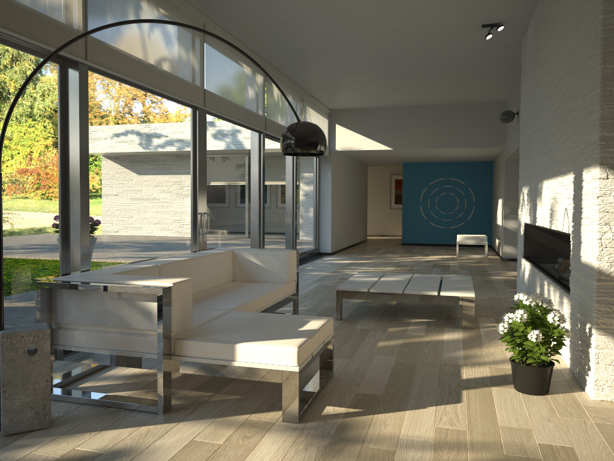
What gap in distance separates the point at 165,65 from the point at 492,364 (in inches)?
147

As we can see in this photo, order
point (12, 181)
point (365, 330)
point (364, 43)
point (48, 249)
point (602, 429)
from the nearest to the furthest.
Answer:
point (602, 429) < point (12, 181) < point (48, 249) < point (365, 330) < point (364, 43)

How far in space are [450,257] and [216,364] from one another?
8986mm

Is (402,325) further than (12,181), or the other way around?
(402,325)

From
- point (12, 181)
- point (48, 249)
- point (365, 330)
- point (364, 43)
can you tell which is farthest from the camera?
point (364, 43)

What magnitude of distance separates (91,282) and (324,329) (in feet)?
4.30

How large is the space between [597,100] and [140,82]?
11.2 ft

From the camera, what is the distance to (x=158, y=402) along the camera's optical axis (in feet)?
8.84

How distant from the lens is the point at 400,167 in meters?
18.0

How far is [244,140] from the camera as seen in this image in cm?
692

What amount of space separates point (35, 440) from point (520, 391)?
2521mm

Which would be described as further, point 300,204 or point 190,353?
point 300,204

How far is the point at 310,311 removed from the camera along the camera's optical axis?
533 cm

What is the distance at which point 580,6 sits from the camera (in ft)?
11.0

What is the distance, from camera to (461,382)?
3206 millimetres

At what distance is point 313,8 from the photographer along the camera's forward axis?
5.39m

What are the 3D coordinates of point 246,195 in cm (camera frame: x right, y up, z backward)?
(-79, 37, -700)

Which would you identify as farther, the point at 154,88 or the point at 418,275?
the point at 418,275

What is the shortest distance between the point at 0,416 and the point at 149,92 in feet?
10.1

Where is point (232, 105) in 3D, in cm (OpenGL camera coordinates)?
(-89, 140, -634)

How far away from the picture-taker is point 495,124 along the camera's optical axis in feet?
33.7

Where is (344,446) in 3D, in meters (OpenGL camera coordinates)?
(0.17, -0.98, -2.35)

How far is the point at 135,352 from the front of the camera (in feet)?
9.28
